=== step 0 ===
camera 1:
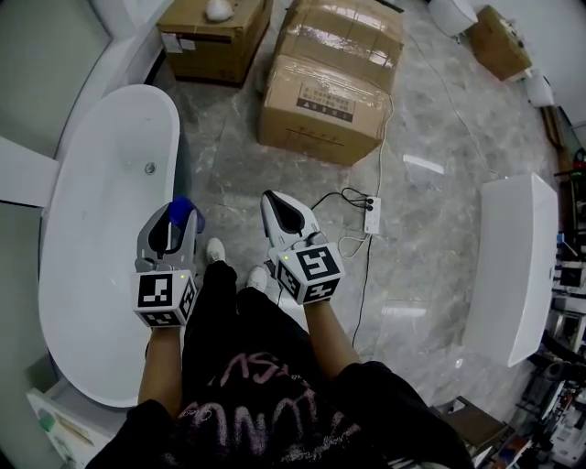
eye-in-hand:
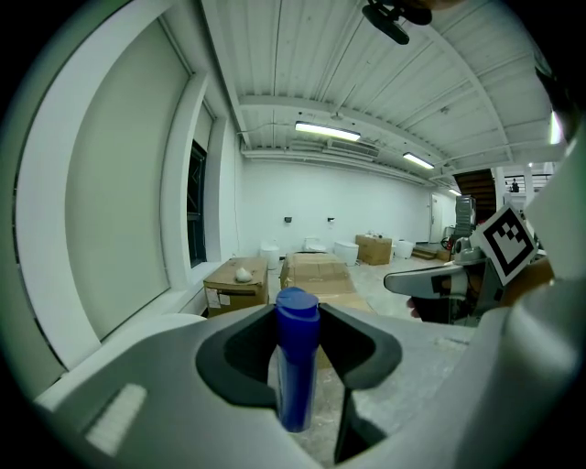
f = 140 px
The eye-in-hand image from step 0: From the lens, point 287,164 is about 10 feet away.
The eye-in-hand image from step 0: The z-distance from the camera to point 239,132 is 7 feet.
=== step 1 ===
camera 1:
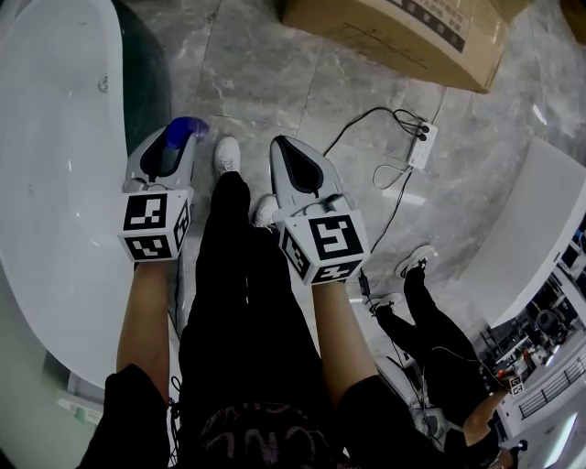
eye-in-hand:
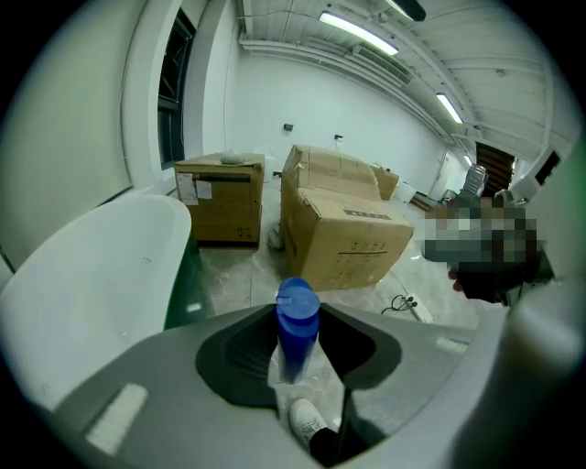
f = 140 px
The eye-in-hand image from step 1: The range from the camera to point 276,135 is 8 feet.
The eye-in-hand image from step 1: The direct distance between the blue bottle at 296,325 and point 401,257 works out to 5 feet.
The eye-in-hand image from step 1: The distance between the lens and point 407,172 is 11 feet.
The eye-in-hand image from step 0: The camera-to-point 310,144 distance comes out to 9 feet.
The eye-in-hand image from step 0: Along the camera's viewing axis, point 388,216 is 12 feet out.
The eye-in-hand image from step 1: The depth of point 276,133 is 8 feet.
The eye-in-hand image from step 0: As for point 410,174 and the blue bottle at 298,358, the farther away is point 410,174.
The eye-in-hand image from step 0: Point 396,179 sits 12 feet from the camera.
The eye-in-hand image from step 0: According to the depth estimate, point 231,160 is 7 feet from the camera.
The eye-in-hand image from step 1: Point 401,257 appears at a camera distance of 4 feet.
